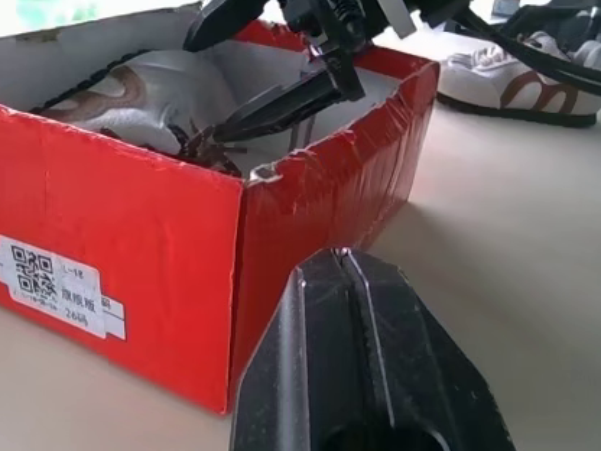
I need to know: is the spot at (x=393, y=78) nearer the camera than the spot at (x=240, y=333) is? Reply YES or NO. NO
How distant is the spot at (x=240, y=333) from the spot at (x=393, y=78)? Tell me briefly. Best guess: 0.186 m.
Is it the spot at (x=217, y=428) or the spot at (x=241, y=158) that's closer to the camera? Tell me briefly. Closer: the spot at (x=217, y=428)
